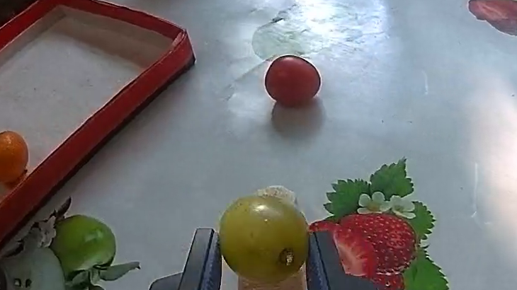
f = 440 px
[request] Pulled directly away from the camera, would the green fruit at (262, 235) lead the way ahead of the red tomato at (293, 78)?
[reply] no
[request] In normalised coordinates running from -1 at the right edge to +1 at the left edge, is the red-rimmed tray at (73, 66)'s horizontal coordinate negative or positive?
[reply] positive
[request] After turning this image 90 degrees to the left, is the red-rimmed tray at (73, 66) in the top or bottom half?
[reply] bottom
